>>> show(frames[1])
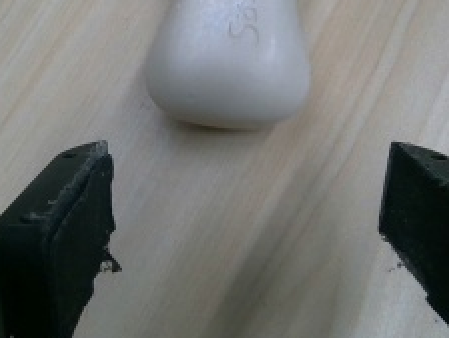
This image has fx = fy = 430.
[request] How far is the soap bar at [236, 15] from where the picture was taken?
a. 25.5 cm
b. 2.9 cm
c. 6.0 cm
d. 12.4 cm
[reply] d. 12.4 cm
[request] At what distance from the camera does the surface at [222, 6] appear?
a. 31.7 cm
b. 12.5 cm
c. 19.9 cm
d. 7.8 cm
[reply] b. 12.5 cm
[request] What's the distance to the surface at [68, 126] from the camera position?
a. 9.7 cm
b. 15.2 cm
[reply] b. 15.2 cm
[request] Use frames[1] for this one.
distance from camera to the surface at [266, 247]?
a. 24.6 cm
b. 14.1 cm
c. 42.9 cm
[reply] b. 14.1 cm
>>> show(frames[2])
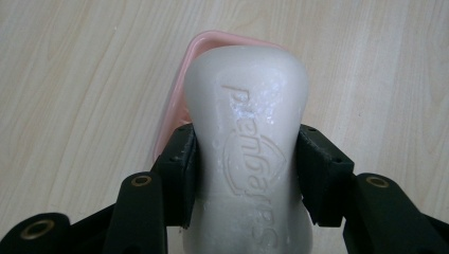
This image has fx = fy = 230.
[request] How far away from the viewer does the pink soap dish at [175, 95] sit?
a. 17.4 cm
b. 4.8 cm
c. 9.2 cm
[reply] a. 17.4 cm
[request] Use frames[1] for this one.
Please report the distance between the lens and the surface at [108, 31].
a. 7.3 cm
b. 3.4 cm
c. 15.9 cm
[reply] c. 15.9 cm
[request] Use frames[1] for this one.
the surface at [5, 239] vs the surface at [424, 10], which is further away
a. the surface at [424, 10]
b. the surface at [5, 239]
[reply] a. the surface at [424, 10]
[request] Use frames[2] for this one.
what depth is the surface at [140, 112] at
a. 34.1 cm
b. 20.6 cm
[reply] b. 20.6 cm
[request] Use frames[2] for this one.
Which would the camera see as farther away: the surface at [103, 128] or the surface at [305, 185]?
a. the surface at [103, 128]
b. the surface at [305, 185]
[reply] a. the surface at [103, 128]
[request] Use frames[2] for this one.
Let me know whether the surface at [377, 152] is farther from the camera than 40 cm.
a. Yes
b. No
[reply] b. No
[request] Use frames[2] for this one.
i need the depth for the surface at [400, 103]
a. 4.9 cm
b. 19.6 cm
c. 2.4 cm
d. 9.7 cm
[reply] b. 19.6 cm
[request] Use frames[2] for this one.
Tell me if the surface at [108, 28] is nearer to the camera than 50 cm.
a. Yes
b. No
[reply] a. Yes
